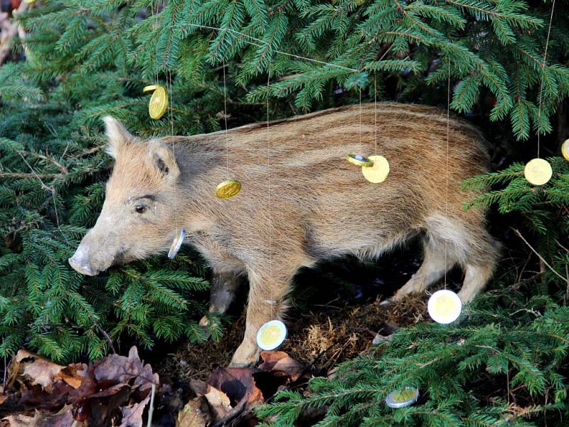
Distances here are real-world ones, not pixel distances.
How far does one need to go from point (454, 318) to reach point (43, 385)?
1933 millimetres

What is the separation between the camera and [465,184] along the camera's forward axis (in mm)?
3271

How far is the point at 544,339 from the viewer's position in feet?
8.30

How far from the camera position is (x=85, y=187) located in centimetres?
379

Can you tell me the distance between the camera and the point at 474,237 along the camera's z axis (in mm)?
3553

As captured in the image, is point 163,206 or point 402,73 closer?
point 163,206

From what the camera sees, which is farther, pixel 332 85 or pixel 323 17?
pixel 332 85

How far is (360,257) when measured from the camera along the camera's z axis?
145 inches

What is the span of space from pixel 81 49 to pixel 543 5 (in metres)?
2.53

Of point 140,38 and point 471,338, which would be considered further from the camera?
point 140,38

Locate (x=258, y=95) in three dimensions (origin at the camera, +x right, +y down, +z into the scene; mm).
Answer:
(-128, -585, 3303)

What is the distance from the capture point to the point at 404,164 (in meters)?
3.41

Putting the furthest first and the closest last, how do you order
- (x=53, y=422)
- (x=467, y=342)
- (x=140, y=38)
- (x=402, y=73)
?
(x=402, y=73), (x=140, y=38), (x=53, y=422), (x=467, y=342)

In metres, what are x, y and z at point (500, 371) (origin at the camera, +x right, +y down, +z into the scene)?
(0.74, 0.54, 2.28)

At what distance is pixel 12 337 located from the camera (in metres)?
3.15

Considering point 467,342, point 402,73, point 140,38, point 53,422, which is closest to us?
point 467,342

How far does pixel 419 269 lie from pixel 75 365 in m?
2.09

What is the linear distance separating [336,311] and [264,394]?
0.84 metres

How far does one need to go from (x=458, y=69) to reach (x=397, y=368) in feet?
4.72

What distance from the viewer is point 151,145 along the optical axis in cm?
308

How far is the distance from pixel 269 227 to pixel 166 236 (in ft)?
1.66

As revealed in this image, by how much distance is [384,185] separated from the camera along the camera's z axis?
341 cm

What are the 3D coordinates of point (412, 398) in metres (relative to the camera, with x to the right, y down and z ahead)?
(0.46, 0.67, 2.43)
